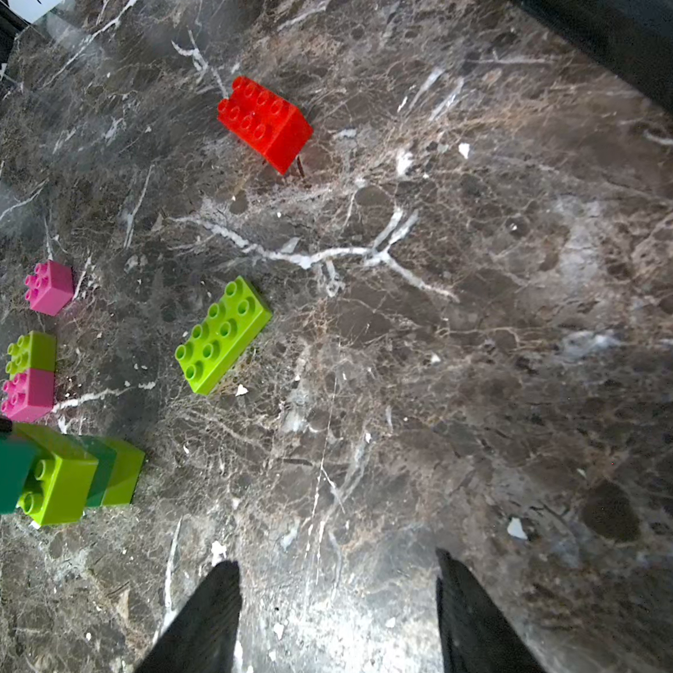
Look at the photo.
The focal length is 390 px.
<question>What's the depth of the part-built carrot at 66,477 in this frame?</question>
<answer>19.6 centimeters</answer>
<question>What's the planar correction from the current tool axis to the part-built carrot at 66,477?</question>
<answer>left: 13.7 centimeters / down: 5.2 centimeters</answer>
